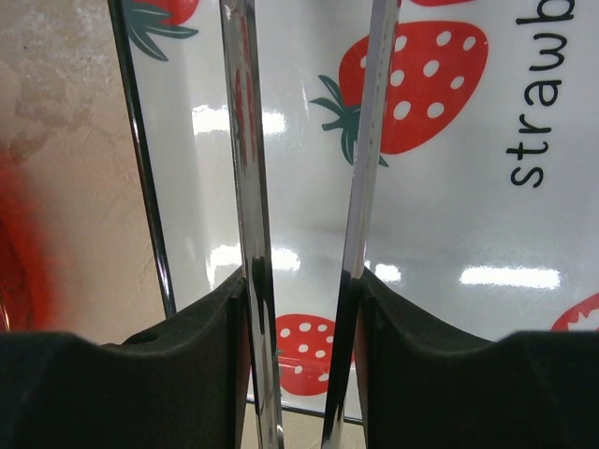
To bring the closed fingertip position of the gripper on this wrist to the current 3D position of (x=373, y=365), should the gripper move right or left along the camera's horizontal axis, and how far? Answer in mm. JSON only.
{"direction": "right", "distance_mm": 18}

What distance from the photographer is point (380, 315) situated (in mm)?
89

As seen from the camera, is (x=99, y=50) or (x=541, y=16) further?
(x=99, y=50)

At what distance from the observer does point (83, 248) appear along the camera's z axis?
0.707 feet

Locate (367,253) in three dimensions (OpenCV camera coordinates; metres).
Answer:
(0.028, 0.011, 0.167)

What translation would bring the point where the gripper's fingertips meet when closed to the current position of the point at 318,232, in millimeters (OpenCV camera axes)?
(7, -14, 20)

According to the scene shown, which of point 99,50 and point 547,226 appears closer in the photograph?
point 547,226

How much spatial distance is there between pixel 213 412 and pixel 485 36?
0.143m

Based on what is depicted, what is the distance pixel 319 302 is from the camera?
182mm

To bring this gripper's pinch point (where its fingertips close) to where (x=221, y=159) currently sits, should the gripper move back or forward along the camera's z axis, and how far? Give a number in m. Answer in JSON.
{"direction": "forward", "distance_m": 0.019}

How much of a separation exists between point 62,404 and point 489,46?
0.152m

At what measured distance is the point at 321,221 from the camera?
0.549 feet

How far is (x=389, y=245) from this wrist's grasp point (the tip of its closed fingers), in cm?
4.1

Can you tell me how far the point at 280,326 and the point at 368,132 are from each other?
11.0 cm

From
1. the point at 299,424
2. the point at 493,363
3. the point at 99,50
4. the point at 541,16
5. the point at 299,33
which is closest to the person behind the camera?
the point at 493,363

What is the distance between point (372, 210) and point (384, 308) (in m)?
0.073

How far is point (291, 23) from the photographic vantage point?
14.1cm

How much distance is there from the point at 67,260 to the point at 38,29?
0.126 metres

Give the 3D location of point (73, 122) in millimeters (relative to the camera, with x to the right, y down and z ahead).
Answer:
(-119, -55, 186)

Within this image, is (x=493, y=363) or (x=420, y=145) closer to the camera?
(x=493, y=363)

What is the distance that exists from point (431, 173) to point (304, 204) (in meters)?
0.056

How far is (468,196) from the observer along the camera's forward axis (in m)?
0.147

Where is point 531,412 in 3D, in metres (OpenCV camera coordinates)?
(0.021, 0.017, 0.034)

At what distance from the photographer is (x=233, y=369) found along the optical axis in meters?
0.093

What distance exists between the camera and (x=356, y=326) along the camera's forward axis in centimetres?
12.0

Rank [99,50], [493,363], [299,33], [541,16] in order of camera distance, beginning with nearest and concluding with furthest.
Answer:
1. [493,363]
2. [541,16]
3. [299,33]
4. [99,50]

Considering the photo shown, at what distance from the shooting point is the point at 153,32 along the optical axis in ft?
0.503
